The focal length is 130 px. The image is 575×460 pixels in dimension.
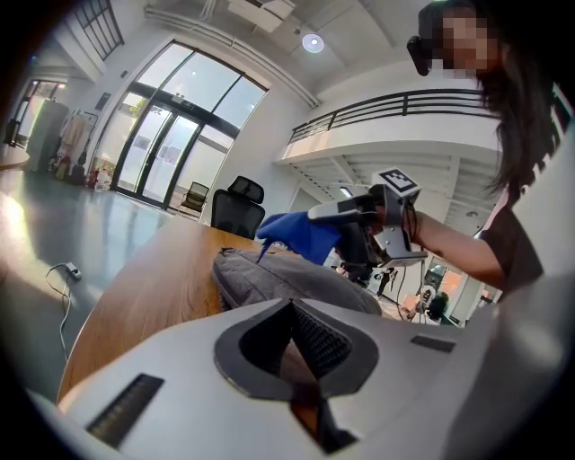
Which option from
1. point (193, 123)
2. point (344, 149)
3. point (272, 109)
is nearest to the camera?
point (344, 149)

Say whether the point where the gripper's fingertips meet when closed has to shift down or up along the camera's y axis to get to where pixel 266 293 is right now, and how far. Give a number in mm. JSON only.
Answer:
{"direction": "down", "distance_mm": 40}

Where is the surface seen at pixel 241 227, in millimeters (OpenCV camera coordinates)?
(-450, -26, 1223)

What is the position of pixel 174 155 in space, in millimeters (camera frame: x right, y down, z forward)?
(-2853, -1863, 2519)

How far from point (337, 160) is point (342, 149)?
0.47 meters

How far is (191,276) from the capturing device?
0.29 meters

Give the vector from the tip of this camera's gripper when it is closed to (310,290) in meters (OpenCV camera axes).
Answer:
(0.023, 0.037, 0.082)

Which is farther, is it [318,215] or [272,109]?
[272,109]

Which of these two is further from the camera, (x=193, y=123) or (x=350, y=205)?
(x=193, y=123)

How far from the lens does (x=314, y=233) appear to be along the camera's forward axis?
0.713 feet

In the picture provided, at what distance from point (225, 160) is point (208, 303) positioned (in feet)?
12.07

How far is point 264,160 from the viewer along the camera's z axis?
3.49 metres

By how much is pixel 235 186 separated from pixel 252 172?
2653mm

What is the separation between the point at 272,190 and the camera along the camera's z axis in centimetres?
386.0

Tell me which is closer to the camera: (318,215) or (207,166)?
(318,215)

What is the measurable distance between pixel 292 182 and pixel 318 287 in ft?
13.91

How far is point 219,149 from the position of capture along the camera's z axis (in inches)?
121.38

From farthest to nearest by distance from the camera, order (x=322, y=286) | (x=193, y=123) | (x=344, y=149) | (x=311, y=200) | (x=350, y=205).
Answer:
(x=311, y=200) > (x=193, y=123) > (x=344, y=149) > (x=322, y=286) > (x=350, y=205)

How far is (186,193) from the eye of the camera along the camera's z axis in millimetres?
2813

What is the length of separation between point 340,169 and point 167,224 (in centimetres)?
286.4

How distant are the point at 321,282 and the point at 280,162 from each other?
372.2 cm

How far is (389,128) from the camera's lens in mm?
1290

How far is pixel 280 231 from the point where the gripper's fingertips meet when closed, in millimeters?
124

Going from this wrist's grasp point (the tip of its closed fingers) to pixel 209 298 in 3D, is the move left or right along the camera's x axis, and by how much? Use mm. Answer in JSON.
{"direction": "left", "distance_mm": 184}

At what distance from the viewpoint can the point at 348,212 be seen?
190 millimetres

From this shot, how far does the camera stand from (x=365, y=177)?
274.2 cm

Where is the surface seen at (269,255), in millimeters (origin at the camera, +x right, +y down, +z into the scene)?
(-50, 62, 326)
